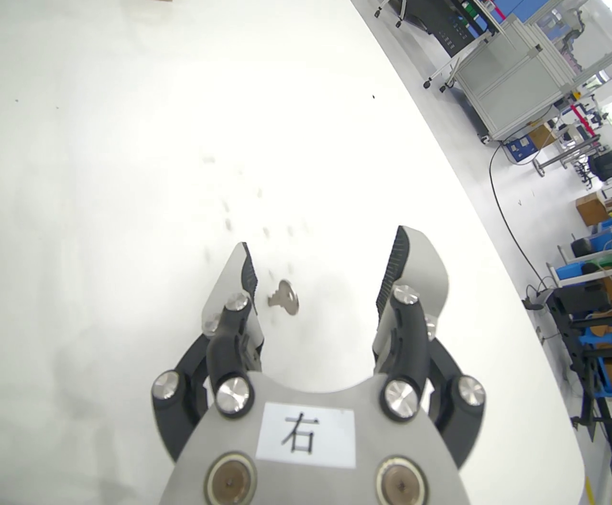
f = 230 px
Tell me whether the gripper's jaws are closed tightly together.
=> No, the jaws are spread apart.
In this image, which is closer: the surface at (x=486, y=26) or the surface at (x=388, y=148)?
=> the surface at (x=388, y=148)
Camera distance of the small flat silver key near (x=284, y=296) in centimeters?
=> about 15.0 centimetres
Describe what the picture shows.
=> An open two-jaw gripper with a white label reaches over a white table toward a small metal key, with carts, boxes and equipment on the floor beyond.
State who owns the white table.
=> Can't tell from the photo.
